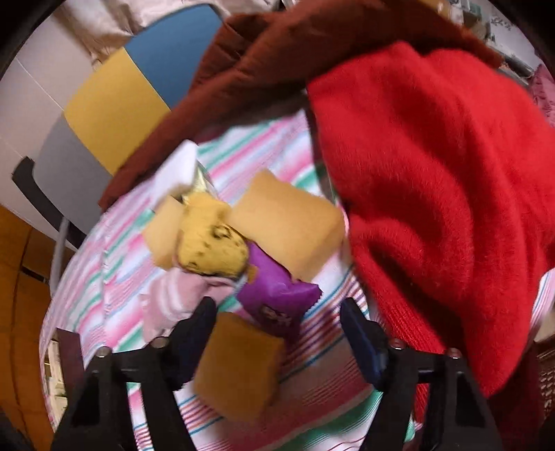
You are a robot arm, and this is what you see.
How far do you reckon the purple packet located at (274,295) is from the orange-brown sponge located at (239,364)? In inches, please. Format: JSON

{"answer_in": 1.9}

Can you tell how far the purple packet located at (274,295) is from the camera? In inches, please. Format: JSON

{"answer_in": 5.1}

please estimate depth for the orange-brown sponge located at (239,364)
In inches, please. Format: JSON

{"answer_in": 4.5}

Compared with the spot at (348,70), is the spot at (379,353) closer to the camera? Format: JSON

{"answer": true}

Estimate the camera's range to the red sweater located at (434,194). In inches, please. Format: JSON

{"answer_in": 3.3}

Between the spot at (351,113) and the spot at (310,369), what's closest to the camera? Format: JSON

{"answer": "spot at (310,369)"}

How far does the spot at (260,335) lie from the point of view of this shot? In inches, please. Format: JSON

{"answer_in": 4.7}

